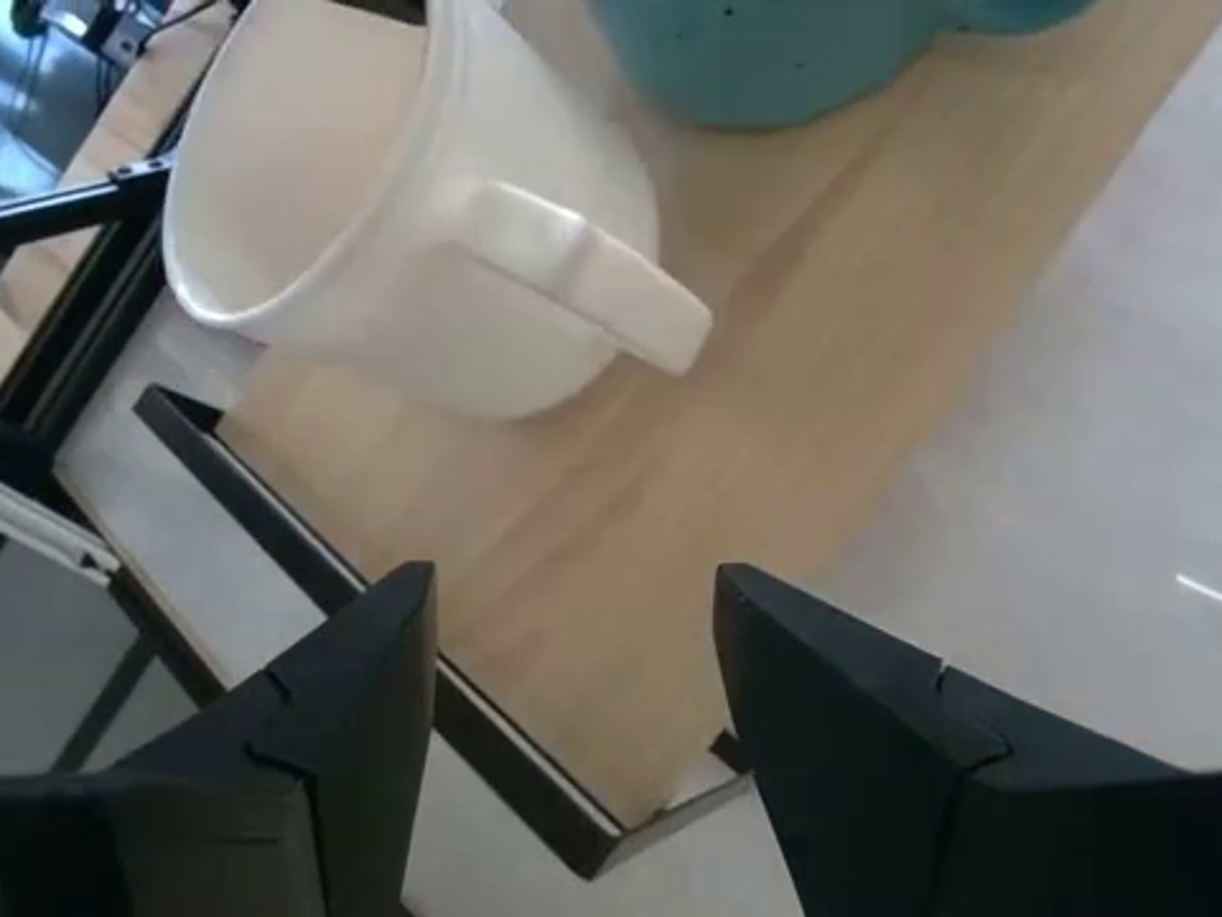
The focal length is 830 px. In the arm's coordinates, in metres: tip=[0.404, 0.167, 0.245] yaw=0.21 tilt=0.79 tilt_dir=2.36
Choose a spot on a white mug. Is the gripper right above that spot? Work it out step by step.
White mug: pixel (395, 230)
Spot straight below the gripper: (856, 662)
Offset right in the image ≈ -0.038 m
Offset up in the image ≈ 0.068 m
Image right, in the arm's axes = (cos(yaw), sin(yaw)) = (cos(0.21), sin(0.21)) = (0.978, 0.208)
Image up, in the arm's axes = (-sin(yaw), cos(yaw)) = (-0.208, 0.978)
Move = offset right · image right + offset up · image up = -0.038 · (0.978, 0.208) + 0.068 · (-0.208, 0.978) = (-0.051, 0.059) m
Target = tip + move = (0.404, 0.167) + (-0.051, 0.059) = (0.353, 0.226) m
Distance to move = √((-0.051)² + 0.059²) = 0.078 m
Lined up (within 0.02 m)? 0.078 ≥ 0.02, so no
